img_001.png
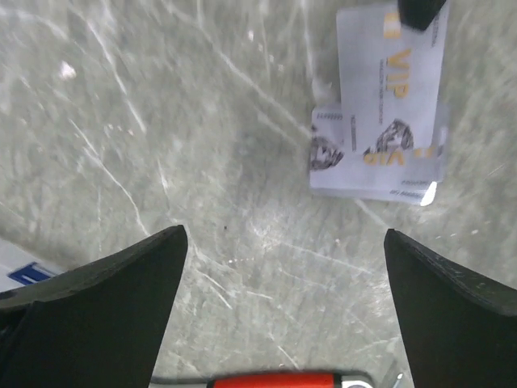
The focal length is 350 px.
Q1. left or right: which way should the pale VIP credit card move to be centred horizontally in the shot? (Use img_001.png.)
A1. Left

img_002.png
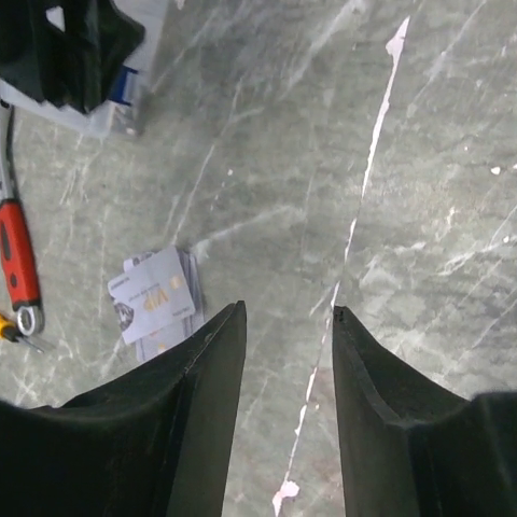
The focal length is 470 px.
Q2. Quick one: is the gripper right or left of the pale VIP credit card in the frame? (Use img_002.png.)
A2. Right

